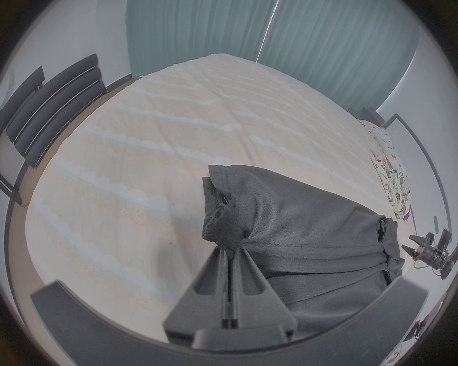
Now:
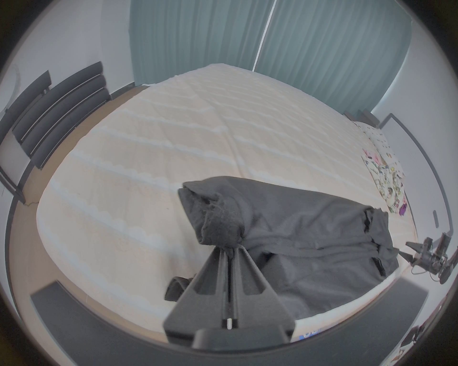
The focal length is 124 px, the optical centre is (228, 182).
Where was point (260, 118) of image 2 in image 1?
[274, 114]
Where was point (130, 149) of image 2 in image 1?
[117, 155]
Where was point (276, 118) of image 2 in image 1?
[290, 114]
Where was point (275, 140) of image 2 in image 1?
[294, 143]
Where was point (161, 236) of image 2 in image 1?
[166, 280]
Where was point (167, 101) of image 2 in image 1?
[164, 92]
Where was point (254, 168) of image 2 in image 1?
hidden
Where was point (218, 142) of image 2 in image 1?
[230, 145]
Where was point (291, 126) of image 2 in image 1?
[307, 125]
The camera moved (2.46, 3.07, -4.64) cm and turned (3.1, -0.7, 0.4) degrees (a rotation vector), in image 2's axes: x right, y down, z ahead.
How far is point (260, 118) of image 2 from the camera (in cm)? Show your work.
Same point in image 1: (274, 114)
Lens distortion: too large to triangulate
Estimated depth ≈ 32.2 cm
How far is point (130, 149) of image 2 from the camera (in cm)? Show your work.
Same point in image 1: (117, 155)
Lens distortion: too large to triangulate
Estimated depth ≈ 18.6 cm
